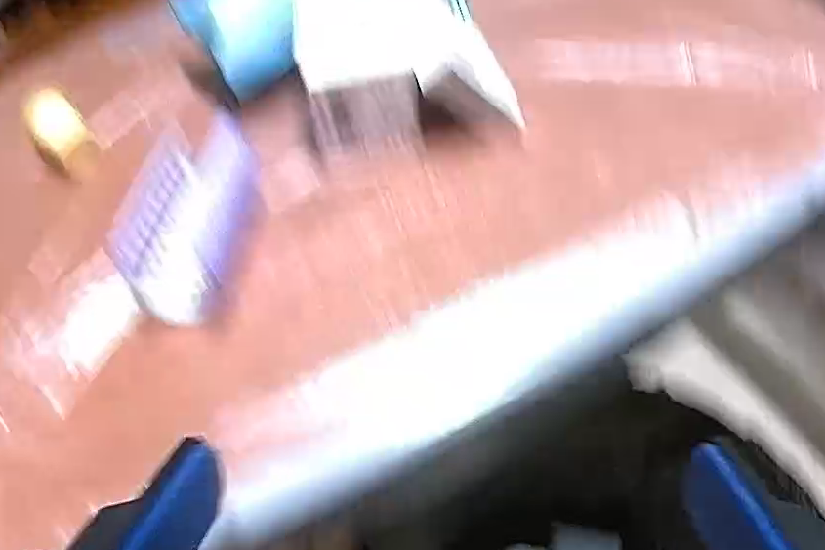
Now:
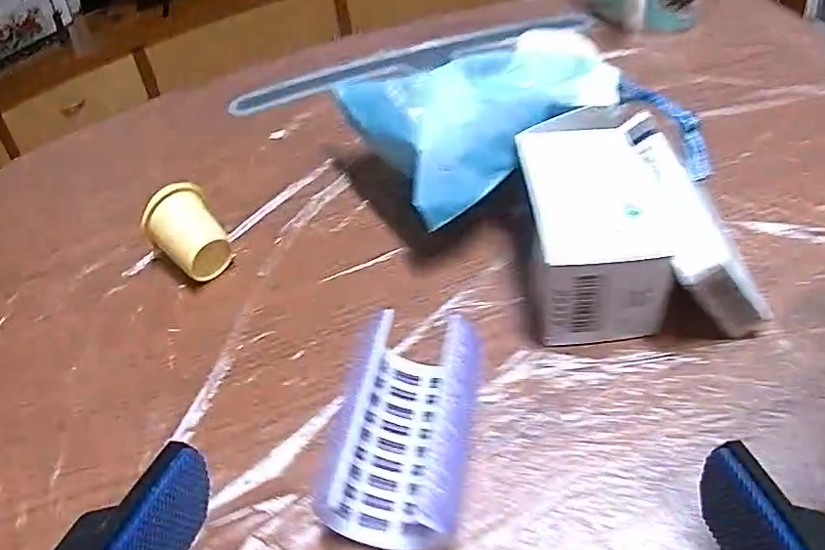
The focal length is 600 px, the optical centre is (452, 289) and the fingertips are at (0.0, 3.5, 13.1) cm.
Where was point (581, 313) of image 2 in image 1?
[345, 134]
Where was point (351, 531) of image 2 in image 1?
[157, 306]
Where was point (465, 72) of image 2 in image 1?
out of view
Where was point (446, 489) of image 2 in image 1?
[218, 254]
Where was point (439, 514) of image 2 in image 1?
[210, 270]
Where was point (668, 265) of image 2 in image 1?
[403, 76]
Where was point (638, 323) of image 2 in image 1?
[398, 139]
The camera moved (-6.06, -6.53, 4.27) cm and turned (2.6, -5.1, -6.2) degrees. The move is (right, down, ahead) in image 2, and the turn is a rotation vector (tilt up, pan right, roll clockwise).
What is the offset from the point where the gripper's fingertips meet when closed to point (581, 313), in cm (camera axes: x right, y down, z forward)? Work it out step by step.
Match in image 1: (345, 134)
Lens distortion: small
With the camera's turn undone = (345, 134) rotated by (-2.6, 5.1, 6.2) degrees = (416, 157)
Shift in x = 416 - 581 = -165 px
Pixels from centre = 416 - 452 = -36 px
Depth = (focal length * move right - pixels from centre * move ahead) / shift = (600 * (-6.06) - (-36) * 4.27) / (-165) = (-3636 - (-153.72)) / (-165) = -3482.28 / (-165) = 21.1 cm
Right of the camera = (x - centre x) * depth / focal length = (581 - 452) * 21.1 / 600 = 4.5 cm
Down from the camera = (y - centre y) * depth / focal length = (313 - 289) * 21.1 / 600 = 0.8 cm
Offset = (right, down, depth) - fingertips = (4.5, 0.8, 21.1) - (0.0, 3.5, 13.1) = (4.5, -2.7, 8.0) cm
Between the fingers? no
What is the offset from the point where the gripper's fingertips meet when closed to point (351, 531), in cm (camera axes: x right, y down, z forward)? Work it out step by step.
Match in image 1: (157, 306)
Lens distortion: too large to triangulate
Depth ~ 16.6 cm
Right of the camera ~ -3.0 cm
Down from the camera ~ 7.2 cm
Offset = (right, down, depth) - fingertips = (-3.0, 7.2, 16.6) - (0.0, 3.5, 13.1) = (-3.0, 3.7, 3.5) cm
Between the fingers? no
